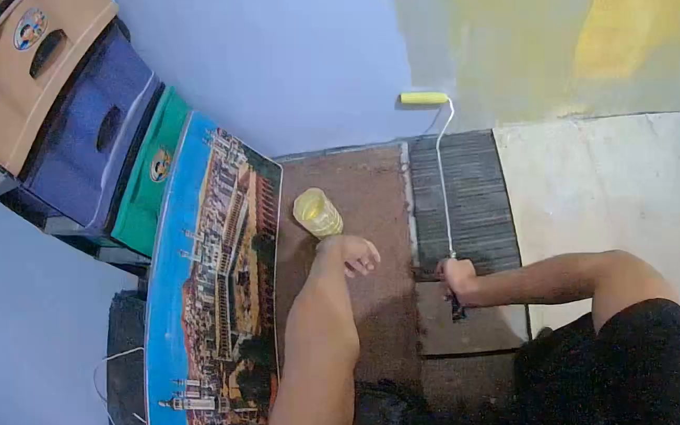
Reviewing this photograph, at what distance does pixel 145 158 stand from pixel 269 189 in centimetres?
40.4

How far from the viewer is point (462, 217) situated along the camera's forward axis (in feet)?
2.529

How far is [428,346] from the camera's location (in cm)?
69.6

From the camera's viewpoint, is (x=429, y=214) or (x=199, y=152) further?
(x=429, y=214)

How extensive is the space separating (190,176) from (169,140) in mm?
100

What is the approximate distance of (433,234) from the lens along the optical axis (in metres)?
0.799

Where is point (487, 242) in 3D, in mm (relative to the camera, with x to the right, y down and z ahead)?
(357, 82, 727)

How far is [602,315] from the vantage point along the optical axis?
9.69 inches

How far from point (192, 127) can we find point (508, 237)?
84.0 cm

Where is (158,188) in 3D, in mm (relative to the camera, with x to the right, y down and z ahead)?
(-404, -39, 628)

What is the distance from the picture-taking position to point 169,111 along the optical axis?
67.1 centimetres

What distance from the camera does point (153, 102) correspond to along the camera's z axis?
0.629 metres

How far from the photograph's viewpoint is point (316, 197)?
76.8 cm

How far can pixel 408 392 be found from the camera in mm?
660

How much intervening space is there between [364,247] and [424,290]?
213 mm

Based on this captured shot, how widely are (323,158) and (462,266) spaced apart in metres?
0.567

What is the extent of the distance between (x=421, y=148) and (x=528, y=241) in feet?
1.319

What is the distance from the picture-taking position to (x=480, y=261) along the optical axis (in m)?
0.711

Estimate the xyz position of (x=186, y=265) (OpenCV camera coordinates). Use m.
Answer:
(-0.334, 0.121, 0.634)
